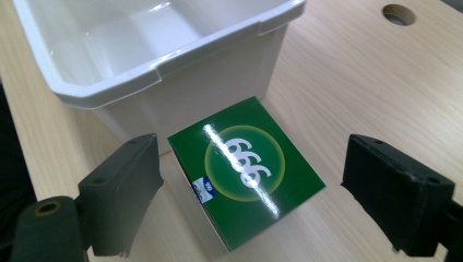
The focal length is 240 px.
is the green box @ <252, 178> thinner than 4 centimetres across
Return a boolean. false
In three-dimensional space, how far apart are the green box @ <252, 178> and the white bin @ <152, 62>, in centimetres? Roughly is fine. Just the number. 9
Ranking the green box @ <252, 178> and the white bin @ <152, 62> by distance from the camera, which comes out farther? green box
